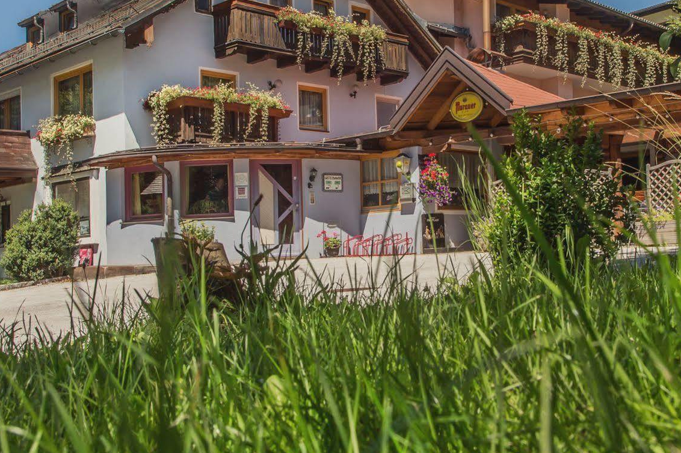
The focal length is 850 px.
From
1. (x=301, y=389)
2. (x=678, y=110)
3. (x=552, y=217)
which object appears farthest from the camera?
(x=678, y=110)

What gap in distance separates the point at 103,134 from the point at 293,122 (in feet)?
16.7

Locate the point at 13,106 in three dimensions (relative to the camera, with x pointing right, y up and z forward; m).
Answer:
(-9.31, 3.43, 24.08)

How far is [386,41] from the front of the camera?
78.6 feet

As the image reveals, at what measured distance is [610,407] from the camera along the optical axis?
757 mm

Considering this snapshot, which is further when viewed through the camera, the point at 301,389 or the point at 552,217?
the point at 552,217

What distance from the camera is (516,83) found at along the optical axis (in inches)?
693

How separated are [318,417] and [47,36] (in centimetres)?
2631

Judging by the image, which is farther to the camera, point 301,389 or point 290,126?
point 290,126

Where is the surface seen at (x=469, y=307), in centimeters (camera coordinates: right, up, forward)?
(32, -20, 207)

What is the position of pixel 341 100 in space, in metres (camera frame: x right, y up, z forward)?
(0.03, 3.65, 24.17)

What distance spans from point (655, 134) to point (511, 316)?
494 centimetres

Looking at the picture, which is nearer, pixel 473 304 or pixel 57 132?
pixel 473 304

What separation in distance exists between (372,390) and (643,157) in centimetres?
51

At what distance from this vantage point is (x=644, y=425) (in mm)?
912

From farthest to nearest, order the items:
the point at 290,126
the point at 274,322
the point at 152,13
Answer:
the point at 290,126, the point at 152,13, the point at 274,322

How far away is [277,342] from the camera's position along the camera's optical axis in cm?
159

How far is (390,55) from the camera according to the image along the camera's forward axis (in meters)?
24.1

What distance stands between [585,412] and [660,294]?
0.88 meters

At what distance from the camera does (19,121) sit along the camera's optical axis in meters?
23.8

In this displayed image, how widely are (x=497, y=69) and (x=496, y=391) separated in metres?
25.7

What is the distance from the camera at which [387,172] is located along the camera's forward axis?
71.2 ft

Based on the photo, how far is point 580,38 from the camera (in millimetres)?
26885
